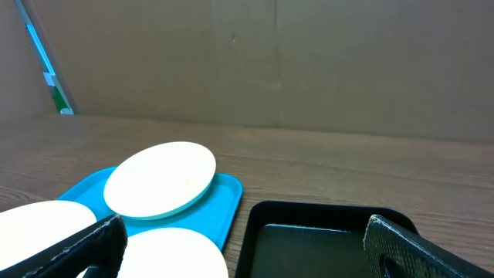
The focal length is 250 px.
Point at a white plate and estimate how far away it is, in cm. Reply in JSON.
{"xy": [160, 181], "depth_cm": 44.3}
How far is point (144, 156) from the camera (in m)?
0.478
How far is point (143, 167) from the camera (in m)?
0.466
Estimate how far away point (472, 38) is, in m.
0.440
